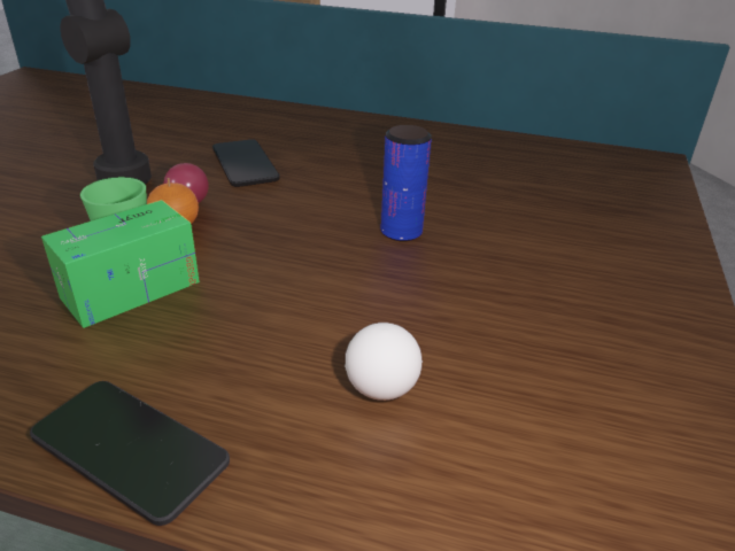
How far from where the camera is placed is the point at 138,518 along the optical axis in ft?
1.48

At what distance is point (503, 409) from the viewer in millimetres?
552

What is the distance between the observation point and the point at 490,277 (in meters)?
0.72

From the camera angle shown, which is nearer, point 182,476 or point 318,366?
point 182,476

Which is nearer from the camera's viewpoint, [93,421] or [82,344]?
[93,421]

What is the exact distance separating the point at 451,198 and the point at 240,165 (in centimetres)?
31.5

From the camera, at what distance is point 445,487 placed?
1.582 feet

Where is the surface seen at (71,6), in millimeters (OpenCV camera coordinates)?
(-353, -322, 752)

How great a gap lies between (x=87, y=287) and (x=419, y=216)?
379 millimetres

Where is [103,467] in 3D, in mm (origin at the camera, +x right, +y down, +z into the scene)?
(-200, 146, 477)

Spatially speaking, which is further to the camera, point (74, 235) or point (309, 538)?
point (74, 235)

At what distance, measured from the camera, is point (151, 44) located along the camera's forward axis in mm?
1211

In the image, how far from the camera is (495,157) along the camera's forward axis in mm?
1006

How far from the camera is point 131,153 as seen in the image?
2.833 feet

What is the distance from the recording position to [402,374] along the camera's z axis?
0.52m

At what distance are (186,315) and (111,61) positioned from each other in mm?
368

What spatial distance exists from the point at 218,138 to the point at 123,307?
1.541ft
